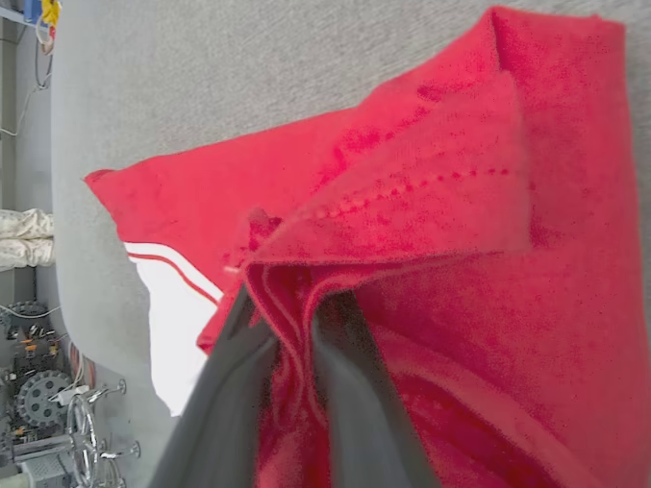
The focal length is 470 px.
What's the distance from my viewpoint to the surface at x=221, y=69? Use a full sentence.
The estimated depth of the surface at x=221, y=69 from the camera is 0.273 metres.
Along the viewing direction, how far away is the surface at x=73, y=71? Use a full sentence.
The camera sees the surface at x=73, y=71 at a depth of 0.512 metres.
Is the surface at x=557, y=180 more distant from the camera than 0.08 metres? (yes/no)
yes
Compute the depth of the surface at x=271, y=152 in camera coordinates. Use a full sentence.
The range from the camera to the surface at x=271, y=152 is 0.239 metres.
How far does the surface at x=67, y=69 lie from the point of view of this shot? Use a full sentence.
The image puts the surface at x=67, y=69 at a depth of 0.535 metres.
